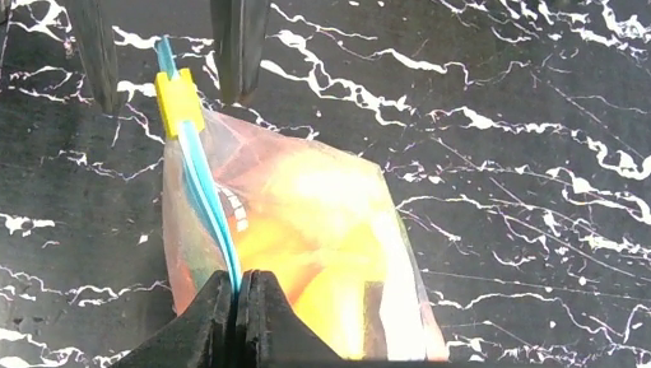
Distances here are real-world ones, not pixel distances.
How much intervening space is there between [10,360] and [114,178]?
0.119 metres

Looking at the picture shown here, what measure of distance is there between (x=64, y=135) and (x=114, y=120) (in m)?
0.031

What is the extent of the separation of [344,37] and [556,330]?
0.907 feet

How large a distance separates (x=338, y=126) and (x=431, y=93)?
8.8 cm

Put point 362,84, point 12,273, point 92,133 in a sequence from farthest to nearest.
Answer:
1. point 362,84
2. point 92,133
3. point 12,273

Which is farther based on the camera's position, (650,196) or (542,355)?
(650,196)

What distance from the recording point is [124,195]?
0.329 m

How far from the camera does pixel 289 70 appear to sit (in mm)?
396

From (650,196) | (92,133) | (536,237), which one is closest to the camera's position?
(92,133)

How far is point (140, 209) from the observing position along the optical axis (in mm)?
332

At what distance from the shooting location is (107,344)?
0.305 metres

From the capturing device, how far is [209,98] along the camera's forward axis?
0.366 meters

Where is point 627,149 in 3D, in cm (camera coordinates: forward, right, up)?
(51.6, 26.4, 2.9)

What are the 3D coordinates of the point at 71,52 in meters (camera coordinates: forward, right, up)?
(0.336, -0.159, 0.082)

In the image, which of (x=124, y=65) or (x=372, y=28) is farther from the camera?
(x=372, y=28)

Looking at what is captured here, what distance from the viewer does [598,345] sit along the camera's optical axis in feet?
1.483

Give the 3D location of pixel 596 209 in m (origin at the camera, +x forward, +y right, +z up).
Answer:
(0.485, 0.225, -0.022)

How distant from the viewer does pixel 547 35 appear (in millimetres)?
508

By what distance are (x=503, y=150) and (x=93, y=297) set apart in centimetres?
32.8

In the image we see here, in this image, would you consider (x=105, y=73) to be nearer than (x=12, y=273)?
Yes

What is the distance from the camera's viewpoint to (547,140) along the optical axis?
18.89 inches

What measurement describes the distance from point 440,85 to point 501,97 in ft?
0.192

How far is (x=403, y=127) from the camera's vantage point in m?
0.424
